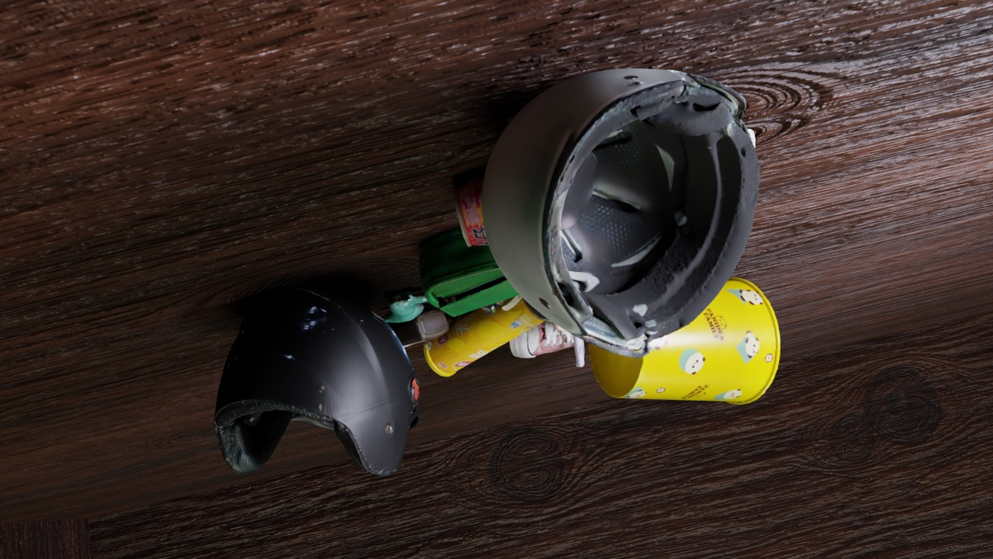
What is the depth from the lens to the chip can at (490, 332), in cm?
108.8
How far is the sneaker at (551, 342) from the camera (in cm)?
119.8
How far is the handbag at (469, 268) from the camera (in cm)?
83.9
